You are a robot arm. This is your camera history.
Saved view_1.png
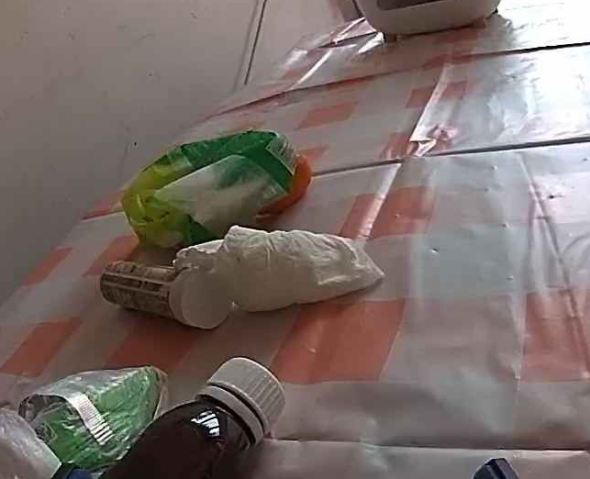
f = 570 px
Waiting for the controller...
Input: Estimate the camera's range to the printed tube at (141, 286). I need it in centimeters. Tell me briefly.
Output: It's roughly 32.2 cm from the lens.
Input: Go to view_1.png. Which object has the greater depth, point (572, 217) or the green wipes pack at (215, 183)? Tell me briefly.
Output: The green wipes pack at (215, 183), I'd say.
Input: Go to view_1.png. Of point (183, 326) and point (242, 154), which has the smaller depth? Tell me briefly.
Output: That would be point (183, 326).
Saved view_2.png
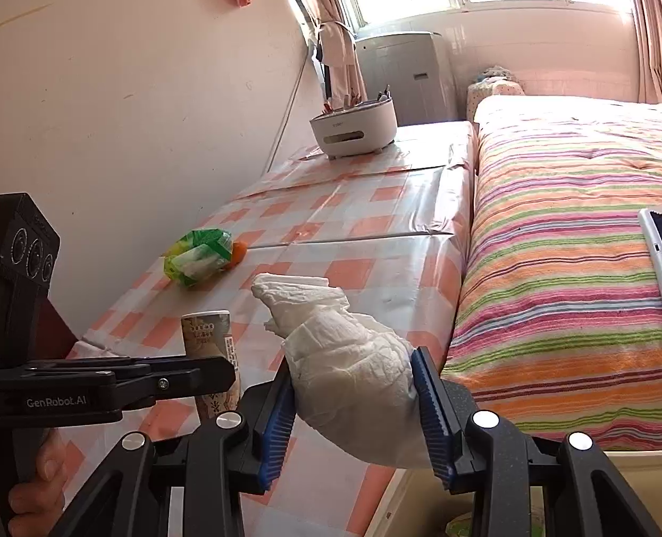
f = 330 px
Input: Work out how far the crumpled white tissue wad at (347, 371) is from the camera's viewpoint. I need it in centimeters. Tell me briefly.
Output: That's 9.2 cm.
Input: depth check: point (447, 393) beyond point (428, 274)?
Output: nope
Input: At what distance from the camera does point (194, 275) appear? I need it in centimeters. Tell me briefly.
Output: Depth: 43.3 cm.
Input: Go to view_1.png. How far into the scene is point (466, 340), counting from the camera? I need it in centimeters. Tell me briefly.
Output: That's 22.6 cm.
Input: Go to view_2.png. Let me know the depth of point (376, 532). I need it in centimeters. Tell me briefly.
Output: Roughly 13.4 cm.
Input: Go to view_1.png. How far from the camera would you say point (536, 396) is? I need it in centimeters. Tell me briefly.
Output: 18.7 cm, roughly.
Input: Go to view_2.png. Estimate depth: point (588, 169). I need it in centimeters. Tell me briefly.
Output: 39.1 cm or so.
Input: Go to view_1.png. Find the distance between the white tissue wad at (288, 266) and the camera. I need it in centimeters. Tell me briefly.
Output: I'd say 28.2 cm.
